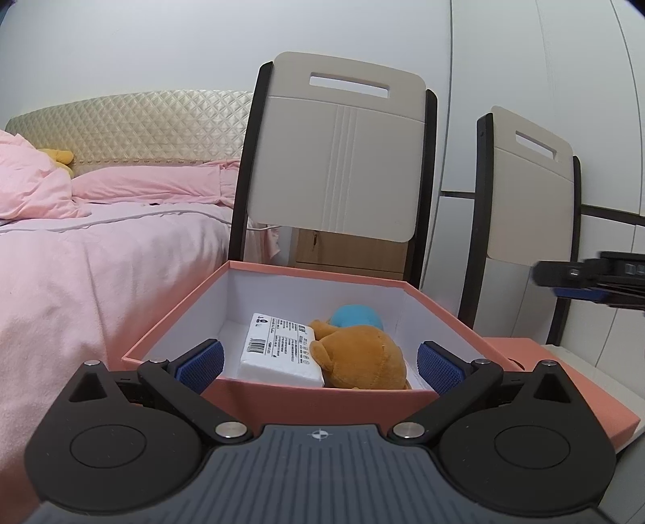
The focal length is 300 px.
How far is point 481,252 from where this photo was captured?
52.7 centimetres

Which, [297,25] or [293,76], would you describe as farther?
[297,25]

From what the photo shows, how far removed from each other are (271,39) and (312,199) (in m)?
1.178

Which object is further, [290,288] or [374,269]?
[374,269]

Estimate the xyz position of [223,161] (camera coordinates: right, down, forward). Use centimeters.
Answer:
(-39.6, -44.7, 114.1)

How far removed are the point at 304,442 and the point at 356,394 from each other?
0.123 m

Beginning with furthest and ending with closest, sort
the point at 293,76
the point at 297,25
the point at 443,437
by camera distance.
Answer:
the point at 297,25
the point at 293,76
the point at 443,437

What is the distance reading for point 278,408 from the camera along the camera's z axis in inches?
6.69

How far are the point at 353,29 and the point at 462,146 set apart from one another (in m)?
0.795

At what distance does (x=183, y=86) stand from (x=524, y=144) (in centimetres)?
136.9

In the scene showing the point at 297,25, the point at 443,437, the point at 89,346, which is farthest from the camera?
the point at 297,25

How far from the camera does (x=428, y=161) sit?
497 millimetres

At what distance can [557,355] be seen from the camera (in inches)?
20.34

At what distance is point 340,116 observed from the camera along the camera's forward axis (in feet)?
1.585

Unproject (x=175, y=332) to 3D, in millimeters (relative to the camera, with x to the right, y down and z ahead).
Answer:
(-128, 55, 242)

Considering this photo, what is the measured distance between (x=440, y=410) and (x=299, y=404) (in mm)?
120

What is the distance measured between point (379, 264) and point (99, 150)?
131.7 centimetres

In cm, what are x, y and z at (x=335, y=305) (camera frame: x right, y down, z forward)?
(2.4, 5.7, 49.7)

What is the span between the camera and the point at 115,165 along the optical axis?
3.470ft

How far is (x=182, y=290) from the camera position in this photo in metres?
0.322

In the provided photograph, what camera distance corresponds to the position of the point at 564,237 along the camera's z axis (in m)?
0.548

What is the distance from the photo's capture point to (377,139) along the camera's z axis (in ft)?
1.613
